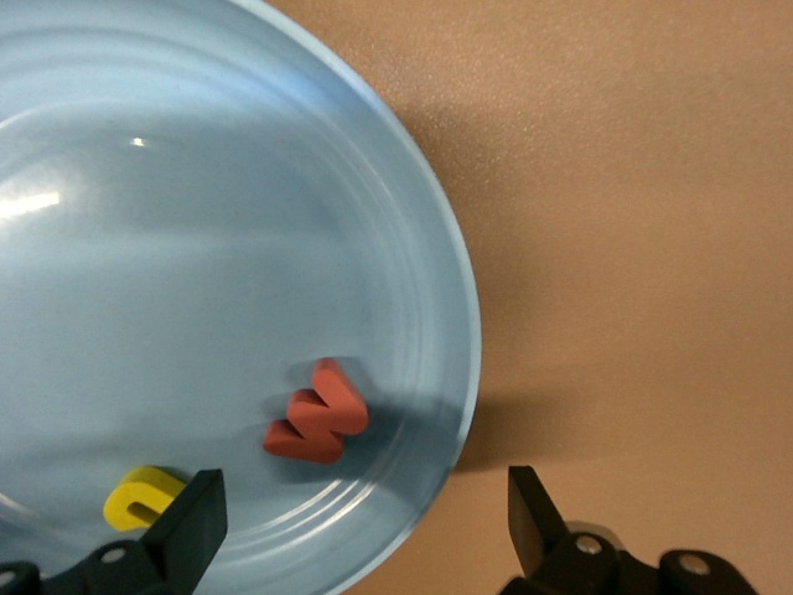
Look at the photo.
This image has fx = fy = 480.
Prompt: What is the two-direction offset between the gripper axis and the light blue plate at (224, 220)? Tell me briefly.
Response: Just 4.0 cm left and 8.5 cm up.

